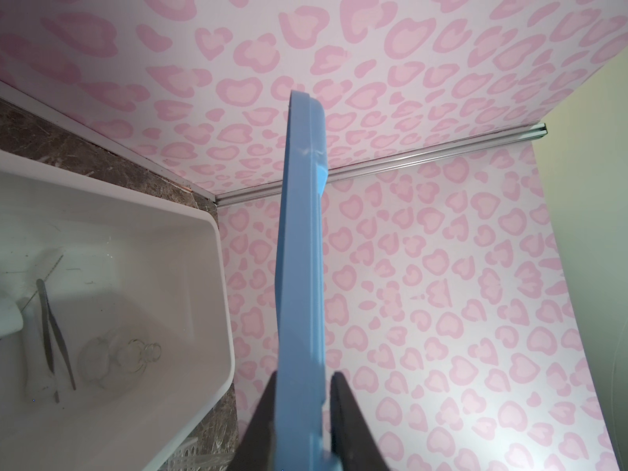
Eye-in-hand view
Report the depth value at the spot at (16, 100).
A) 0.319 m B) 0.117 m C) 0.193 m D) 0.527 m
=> A
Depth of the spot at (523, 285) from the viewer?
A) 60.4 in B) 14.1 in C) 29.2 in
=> C
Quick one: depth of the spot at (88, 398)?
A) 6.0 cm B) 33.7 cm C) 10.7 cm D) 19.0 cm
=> B
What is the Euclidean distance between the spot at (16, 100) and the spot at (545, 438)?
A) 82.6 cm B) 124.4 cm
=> B
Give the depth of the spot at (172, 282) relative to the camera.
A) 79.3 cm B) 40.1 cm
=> B
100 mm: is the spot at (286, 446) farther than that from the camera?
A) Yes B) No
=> B
